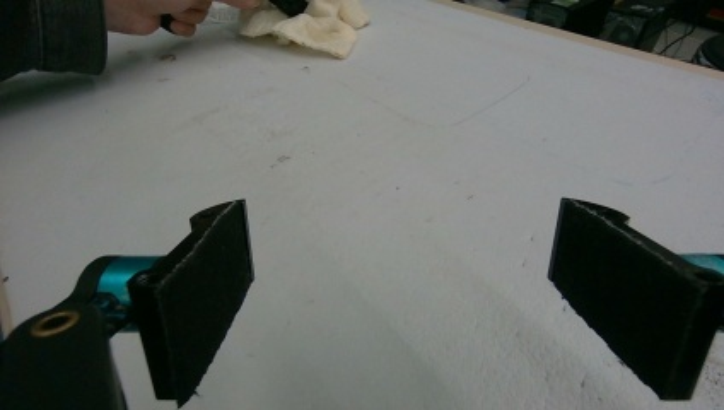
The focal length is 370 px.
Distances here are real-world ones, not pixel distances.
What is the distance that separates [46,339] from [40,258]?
193mm

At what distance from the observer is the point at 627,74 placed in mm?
334

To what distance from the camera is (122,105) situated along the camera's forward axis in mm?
322

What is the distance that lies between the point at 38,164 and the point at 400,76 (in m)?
0.29

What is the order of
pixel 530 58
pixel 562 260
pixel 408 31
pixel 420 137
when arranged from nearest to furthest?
pixel 562 260
pixel 420 137
pixel 530 58
pixel 408 31

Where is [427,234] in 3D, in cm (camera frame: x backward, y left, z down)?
(-20.2, -3.6, 1.7)

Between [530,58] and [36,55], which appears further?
[530,58]

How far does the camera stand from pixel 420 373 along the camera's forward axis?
149 mm

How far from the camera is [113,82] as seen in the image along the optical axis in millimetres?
355

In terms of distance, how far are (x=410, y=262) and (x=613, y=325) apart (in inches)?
4.48

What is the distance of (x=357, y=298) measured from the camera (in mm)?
175

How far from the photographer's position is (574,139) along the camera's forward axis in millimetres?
264

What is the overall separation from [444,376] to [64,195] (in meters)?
0.25

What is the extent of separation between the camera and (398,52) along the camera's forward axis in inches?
15.12

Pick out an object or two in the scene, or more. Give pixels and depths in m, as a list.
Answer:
- cloth [311,26]: 0.392 m

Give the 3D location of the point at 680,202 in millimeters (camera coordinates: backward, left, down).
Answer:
(-215, -186, -1)

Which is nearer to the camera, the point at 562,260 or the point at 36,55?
the point at 562,260

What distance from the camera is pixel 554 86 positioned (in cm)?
32.2
